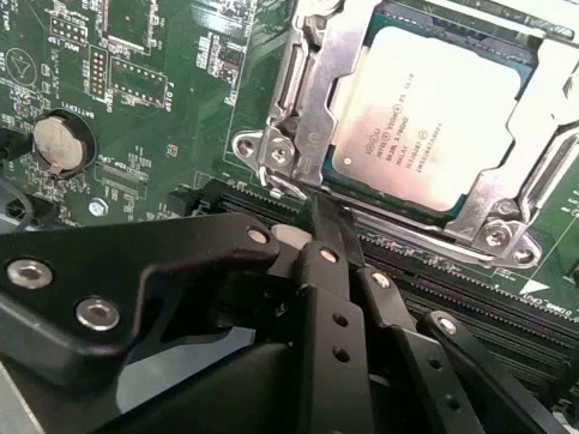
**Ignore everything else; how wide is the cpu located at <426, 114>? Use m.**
0.045 meters.

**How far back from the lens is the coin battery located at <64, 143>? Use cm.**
16.8 centimeters.

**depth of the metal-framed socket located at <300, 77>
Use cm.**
13.4 centimeters.

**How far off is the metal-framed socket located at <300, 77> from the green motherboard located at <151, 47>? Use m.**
0.050 meters.

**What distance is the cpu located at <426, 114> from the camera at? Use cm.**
12.8 centimeters.

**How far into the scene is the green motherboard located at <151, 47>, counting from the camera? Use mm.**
148 millimeters.

